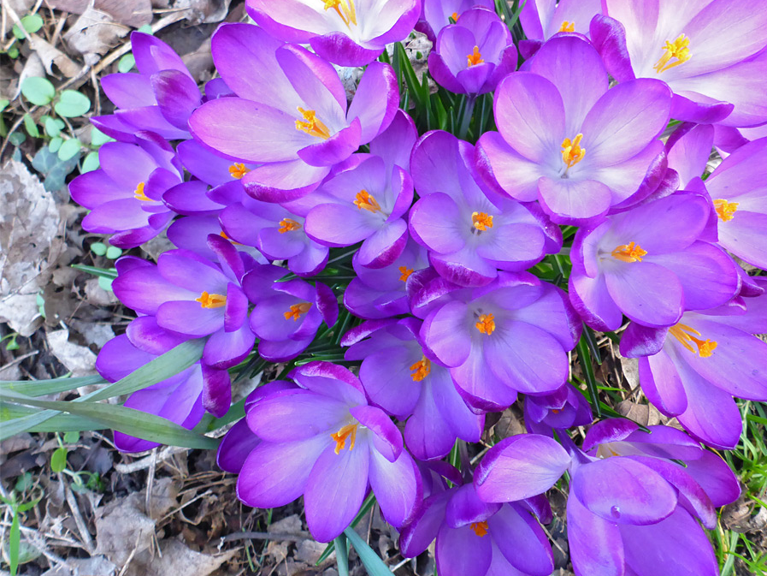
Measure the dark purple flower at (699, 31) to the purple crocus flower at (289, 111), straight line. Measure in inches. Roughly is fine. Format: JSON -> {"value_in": 5}
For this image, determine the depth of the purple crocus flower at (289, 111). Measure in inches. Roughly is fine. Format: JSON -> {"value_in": 8}
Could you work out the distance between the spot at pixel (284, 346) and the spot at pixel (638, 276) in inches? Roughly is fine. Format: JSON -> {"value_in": 4}
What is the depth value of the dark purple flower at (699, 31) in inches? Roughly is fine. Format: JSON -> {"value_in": 8}
